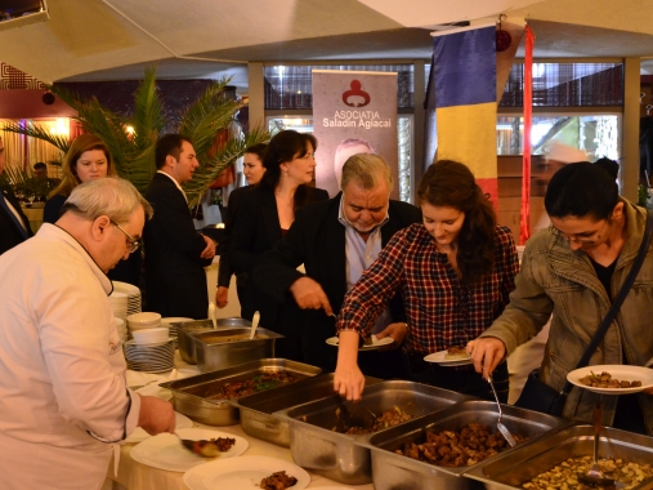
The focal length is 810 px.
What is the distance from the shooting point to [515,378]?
4.62 metres

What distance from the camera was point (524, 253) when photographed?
2.13m

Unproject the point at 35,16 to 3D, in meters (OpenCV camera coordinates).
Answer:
(-2.33, -1.83, 6.52)

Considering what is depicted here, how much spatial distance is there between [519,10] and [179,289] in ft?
12.2

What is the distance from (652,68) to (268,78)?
4416 millimetres

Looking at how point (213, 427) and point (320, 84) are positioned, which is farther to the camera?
point (320, 84)

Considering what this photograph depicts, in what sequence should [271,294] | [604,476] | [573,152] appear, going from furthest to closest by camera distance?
[573,152] > [271,294] > [604,476]

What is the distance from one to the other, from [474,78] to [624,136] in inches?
115

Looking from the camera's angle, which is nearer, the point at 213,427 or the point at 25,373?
the point at 25,373

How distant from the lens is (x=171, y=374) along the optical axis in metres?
2.74

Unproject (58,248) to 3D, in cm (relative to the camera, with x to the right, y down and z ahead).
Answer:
(-59, 1, 179)

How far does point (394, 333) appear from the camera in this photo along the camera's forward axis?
2.51 m

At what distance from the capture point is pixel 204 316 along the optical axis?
4.11m

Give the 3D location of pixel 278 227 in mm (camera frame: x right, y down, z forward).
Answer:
(-206, -75, 3518)

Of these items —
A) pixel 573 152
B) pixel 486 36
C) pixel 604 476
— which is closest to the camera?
pixel 604 476

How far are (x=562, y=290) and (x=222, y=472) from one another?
0.95 m

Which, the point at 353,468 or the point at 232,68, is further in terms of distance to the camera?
the point at 232,68

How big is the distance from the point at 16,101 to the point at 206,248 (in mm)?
9264

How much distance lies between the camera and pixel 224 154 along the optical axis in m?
6.43

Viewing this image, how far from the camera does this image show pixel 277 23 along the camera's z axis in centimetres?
701

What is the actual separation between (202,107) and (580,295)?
187 inches

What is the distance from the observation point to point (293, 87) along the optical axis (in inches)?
339

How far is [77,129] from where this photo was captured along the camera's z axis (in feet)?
40.4
